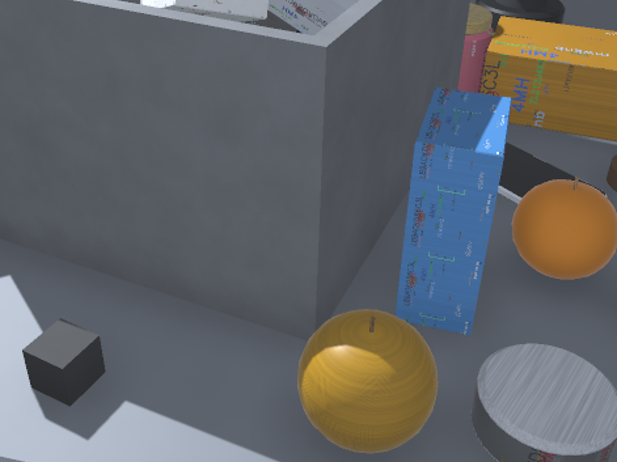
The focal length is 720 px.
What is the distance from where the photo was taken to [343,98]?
439 mm

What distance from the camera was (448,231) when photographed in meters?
0.481

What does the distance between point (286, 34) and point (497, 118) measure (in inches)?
6.45

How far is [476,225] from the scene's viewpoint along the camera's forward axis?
0.472 m

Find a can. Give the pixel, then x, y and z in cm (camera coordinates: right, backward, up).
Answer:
[546,414], at (13.7, -42.5, -10.5)

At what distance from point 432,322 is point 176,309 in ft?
0.617

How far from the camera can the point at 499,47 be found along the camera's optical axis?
0.776 metres

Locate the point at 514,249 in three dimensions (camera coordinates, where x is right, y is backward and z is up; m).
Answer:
(0.174, -0.612, -0.015)

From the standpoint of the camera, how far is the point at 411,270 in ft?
1.666

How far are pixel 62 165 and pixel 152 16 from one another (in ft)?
0.513

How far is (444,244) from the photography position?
488mm

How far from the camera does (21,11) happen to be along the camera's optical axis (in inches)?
18.29

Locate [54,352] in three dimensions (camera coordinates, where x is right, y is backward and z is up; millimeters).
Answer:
(-157, -458, -75)

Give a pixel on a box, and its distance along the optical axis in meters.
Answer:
(577, 79), 0.751 meters

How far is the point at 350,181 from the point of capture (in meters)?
0.497
